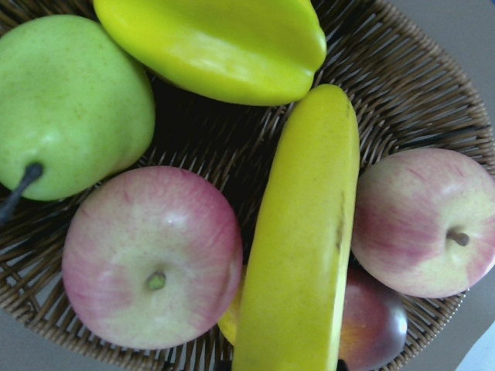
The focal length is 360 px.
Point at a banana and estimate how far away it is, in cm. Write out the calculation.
Pixel: (296, 274)
Opposite edges: (256, 224), (350, 235)
Span in the image = √((350 − 256)² + (235 − 224)²) = 95 px
Real span ≈ 3.8 cm
Depth = focal length × real span ÷ span in the image = 360 × 3.8 ÷ 95 = 14.4 cm
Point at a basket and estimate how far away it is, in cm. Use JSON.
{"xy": [413, 98], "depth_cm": 21.8}
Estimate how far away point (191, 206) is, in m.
0.153
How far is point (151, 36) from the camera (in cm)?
14.3
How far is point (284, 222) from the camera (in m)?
0.142
